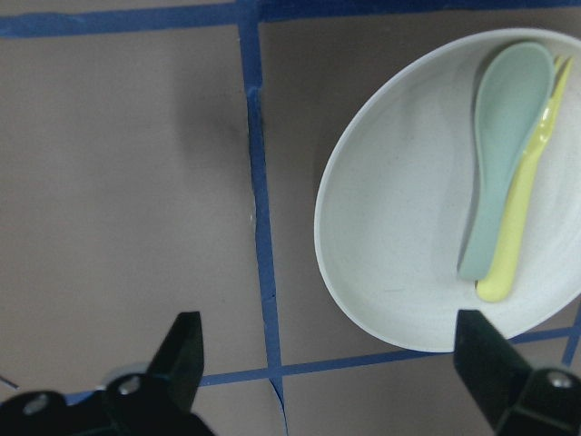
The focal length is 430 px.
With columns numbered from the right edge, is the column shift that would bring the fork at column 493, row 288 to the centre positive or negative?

Positive

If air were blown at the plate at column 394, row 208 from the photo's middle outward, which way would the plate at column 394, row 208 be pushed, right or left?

Right

